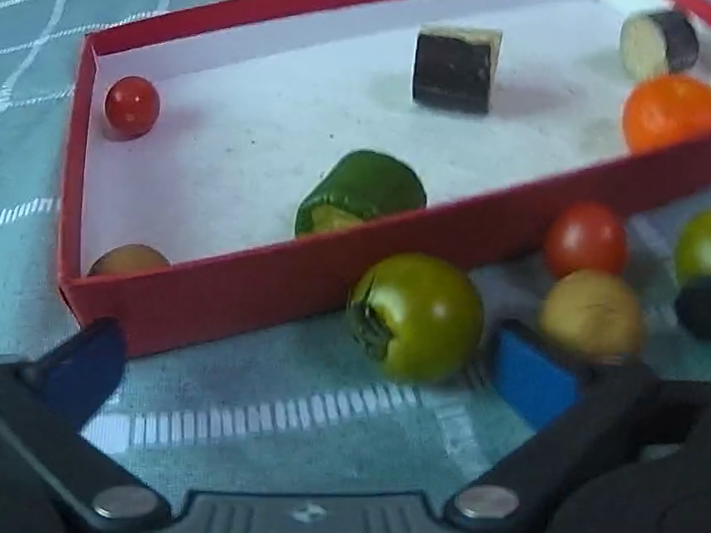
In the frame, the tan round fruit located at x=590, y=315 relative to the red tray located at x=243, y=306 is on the right.
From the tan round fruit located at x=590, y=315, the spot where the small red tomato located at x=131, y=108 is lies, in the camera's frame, 151 mm to the left, 66 mm up and 129 mm forward.
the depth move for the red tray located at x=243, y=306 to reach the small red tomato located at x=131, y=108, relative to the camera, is farther
